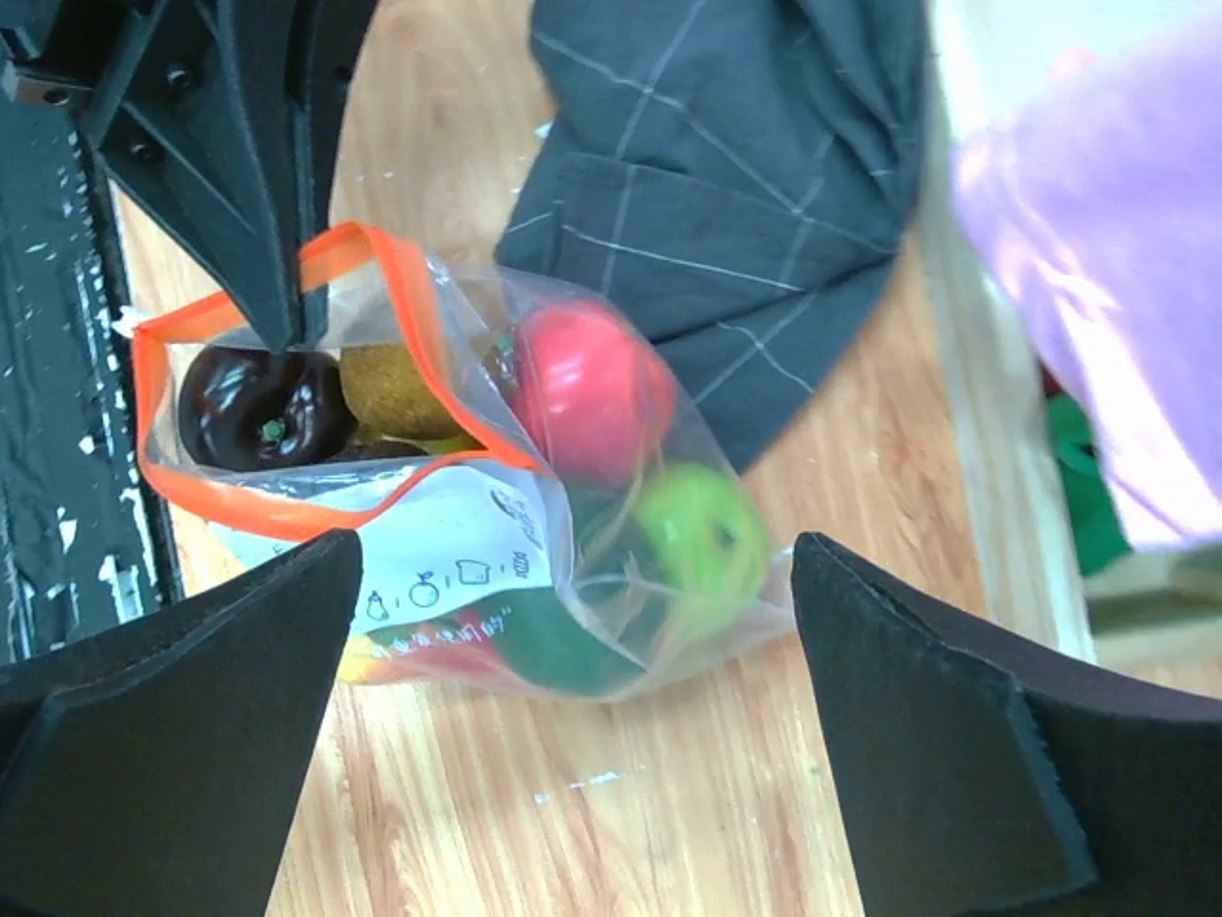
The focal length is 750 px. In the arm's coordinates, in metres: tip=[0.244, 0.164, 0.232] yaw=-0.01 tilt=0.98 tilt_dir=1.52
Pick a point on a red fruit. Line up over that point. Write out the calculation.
Red fruit: pixel (592, 402)
Spot straight below the gripper: (563, 543)
Offset right in the image ≈ 0.009 m
Offset up in the image ≈ 0.052 m
Image right, in the arm's axes = (cos(yaw), sin(yaw)) = (cos(-0.01), sin(-0.01)) = (1.000, -0.010)
Image up, in the arm's axes = (-sin(yaw), cos(yaw)) = (0.010, 1.000)
Move = offset right × image right + offset up × image up = 0.009 × (1.000, -0.010) + 0.052 × (0.010, 1.000) = (0.010, 0.052) m
New position = tip + move = (0.244, 0.164) + (0.010, 0.052) = (0.254, 0.216) m
Distance to move = √(0.010² + 0.052²) = 0.053 m
Lined up before moving (within 0.02 m)? 0.053 ≥ 0.02, so no
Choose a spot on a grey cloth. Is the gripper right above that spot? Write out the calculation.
Grey cloth: pixel (728, 170)
Spot straight below the gripper: (563, 543)
Offset right in the image ≈ 0.078 m
Offset up in the image ≈ 0.180 m
Image right, in the arm's axes = (cos(yaw), sin(yaw)) = (cos(-0.01), sin(-0.01)) = (1.000, -0.010)
Image up, in the arm's axes = (-sin(yaw), cos(yaw)) = (0.010, 1.000)
Move = offset right × image right + offset up × image up = 0.078 × (1.000, -0.010) + 0.180 × (0.010, 1.000) = (0.080, 0.179) m
New position = tip + move = (0.244, 0.164) + (0.080, 0.179) = (0.324, 0.343) m
Distance to move = √(0.080² + 0.179²) = 0.196 m
Lined up (within 0.02 m)? 0.196 ≥ 0.02, so no
